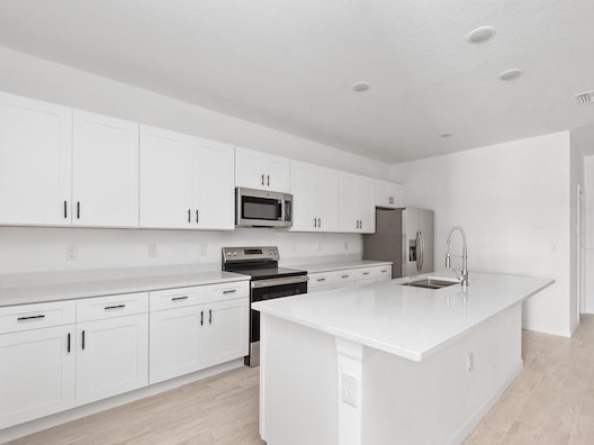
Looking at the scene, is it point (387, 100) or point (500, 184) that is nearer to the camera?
point (387, 100)

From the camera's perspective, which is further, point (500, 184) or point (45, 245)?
point (500, 184)

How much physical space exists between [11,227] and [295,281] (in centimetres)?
238

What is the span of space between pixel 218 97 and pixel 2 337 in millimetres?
2495

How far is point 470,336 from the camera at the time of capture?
2052 millimetres

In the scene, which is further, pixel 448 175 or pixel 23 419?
pixel 448 175

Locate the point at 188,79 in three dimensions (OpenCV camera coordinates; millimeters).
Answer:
(-921, -1225, 2962)

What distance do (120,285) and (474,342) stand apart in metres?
2.59

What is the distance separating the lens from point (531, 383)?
2654 mm

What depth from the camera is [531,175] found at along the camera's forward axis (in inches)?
170

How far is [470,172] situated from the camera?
4.96 meters

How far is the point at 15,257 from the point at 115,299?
2.70ft

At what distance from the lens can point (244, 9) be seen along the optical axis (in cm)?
203

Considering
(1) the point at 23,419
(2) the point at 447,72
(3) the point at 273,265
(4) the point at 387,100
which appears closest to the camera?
(1) the point at 23,419

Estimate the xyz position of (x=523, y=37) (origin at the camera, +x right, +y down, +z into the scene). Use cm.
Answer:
(151, -122, 215)

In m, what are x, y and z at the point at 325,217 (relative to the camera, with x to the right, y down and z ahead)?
(0.39, -0.06, 4.37)

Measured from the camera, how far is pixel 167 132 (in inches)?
119

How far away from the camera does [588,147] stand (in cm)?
474

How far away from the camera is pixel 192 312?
283 cm

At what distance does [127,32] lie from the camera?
2321 millimetres

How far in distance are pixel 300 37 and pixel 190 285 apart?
2078 millimetres

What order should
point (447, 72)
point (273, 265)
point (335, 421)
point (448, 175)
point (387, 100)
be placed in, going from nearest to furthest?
point (335, 421) < point (447, 72) < point (387, 100) < point (273, 265) < point (448, 175)

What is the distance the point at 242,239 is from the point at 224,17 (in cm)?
231
